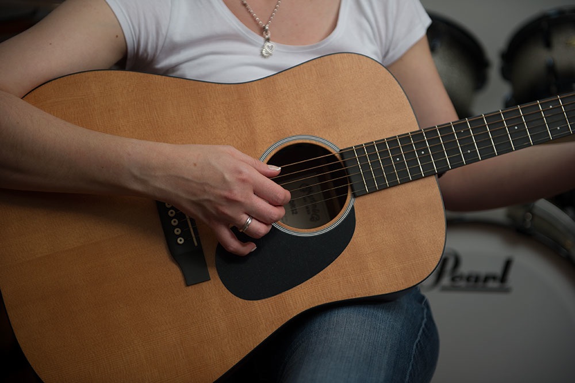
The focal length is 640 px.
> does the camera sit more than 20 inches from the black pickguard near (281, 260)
Yes
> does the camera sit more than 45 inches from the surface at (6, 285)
No
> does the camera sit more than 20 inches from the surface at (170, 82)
Yes
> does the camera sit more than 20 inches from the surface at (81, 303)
Yes
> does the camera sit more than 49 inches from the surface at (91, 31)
No
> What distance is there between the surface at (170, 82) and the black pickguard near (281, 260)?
27.0 centimetres
